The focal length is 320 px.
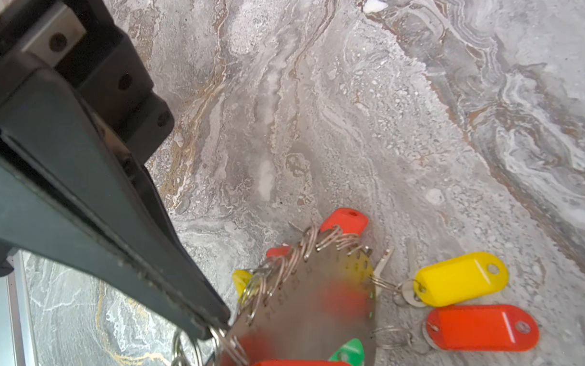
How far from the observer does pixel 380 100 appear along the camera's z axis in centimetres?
27.0

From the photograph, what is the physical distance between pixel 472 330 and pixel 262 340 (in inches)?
5.18

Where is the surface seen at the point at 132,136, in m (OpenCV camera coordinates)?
(-0.067, -0.018, 0.128)

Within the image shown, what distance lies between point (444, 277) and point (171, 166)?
0.216 m

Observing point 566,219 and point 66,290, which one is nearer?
point 566,219

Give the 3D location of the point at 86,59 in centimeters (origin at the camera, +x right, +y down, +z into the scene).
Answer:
(-7.2, -4.0, 10.4)

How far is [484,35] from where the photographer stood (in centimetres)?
28.0

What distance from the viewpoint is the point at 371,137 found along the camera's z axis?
10.12 inches

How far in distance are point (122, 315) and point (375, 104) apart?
24.6cm

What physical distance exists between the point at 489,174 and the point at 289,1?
0.765ft

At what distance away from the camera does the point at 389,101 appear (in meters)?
0.268

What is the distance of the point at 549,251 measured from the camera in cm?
20.7

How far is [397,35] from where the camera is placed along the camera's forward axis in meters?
0.295

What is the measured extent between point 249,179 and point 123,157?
5.76 inches

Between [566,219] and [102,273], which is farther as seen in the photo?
[566,219]

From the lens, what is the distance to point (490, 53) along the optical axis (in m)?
0.272

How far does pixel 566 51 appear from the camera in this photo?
0.262 meters

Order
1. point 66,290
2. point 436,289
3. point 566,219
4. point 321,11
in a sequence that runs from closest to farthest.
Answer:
1. point 436,289
2. point 566,219
3. point 66,290
4. point 321,11

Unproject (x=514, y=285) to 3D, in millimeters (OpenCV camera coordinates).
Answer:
(118, 54, 201)

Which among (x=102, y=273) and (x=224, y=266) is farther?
(x=224, y=266)

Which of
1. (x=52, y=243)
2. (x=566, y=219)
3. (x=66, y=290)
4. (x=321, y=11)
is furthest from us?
(x=321, y=11)

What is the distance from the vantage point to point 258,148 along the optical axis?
26.9cm

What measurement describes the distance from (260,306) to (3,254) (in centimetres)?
10.1
